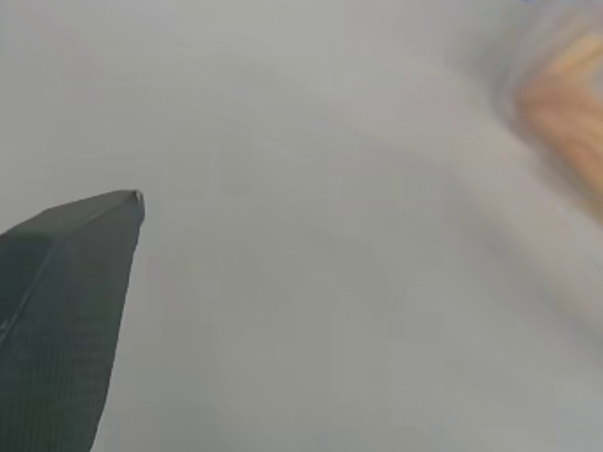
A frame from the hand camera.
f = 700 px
The surface at (57, 281) is at a depth of 7.3 cm.
The surface at (11, 364) is at a depth of 6.3 cm.
The surface at (0, 348) is at a depth of 6.2 cm.
The surface at (22, 290) is at a depth of 6.7 cm.
The surface at (552, 195) is at a depth of 20.1 cm.
The surface at (490, 128) is at a depth of 21.0 cm.
Going straight from the surface at (552, 195) to the surface at (57, 281) covers 16.2 cm.
